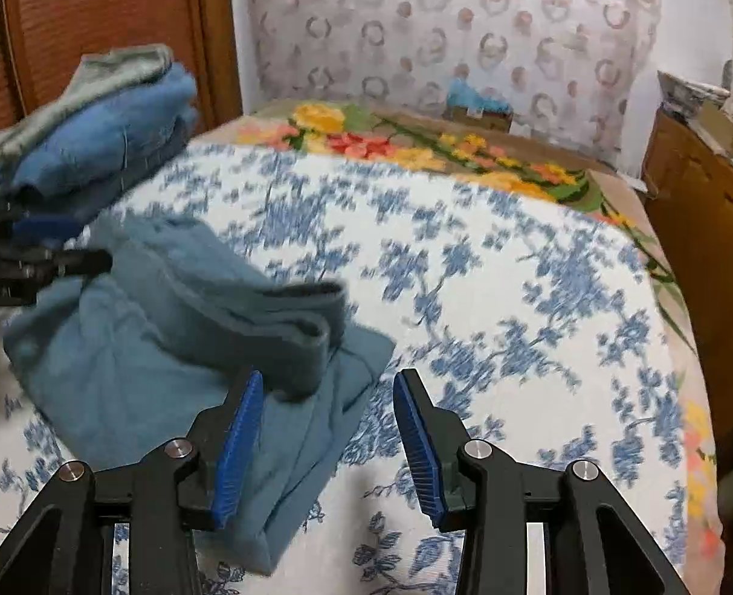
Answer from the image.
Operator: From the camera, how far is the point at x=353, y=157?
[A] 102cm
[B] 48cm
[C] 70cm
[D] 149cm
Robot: [A] 102cm
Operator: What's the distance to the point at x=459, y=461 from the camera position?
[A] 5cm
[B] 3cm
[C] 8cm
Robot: [C] 8cm
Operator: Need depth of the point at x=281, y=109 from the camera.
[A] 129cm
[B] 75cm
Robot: [A] 129cm
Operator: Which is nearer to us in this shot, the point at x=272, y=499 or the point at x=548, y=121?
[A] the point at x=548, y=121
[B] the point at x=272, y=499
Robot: [B] the point at x=272, y=499
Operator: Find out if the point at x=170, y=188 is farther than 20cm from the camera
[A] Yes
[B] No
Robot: [A] Yes
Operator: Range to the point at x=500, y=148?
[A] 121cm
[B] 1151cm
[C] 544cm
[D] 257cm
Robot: [A] 121cm
